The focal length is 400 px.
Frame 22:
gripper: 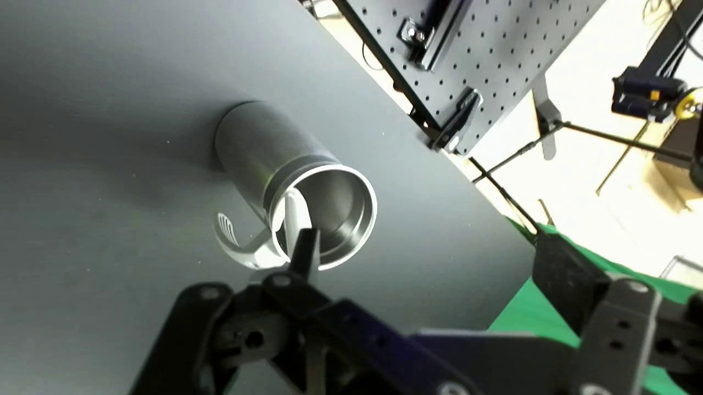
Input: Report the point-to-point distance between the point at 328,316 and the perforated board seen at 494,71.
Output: I'd say 0.599 meters.
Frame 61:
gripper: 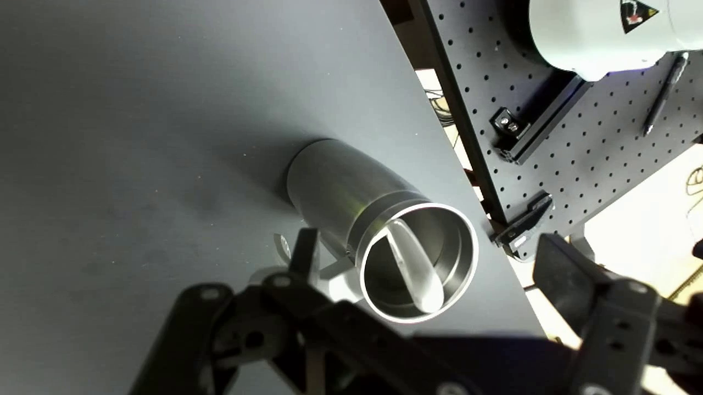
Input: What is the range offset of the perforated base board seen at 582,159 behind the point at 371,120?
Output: By about 0.121 meters.
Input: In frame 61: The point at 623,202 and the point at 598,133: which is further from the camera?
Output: The point at 623,202 is further.
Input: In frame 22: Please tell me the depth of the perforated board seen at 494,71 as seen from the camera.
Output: The depth is 0.606 meters.
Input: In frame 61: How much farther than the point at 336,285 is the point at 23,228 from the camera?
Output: I'd say 0.122 meters.
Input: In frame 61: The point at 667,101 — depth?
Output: Roughly 0.610 meters from the viewpoint.
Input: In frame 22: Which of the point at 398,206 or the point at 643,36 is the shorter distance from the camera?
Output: The point at 398,206 sits closer.
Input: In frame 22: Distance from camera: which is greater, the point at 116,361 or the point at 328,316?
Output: That would be the point at 116,361.
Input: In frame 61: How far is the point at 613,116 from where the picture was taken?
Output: Looks like 0.581 meters.
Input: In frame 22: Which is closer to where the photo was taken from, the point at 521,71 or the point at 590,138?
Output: The point at 521,71 is closer.
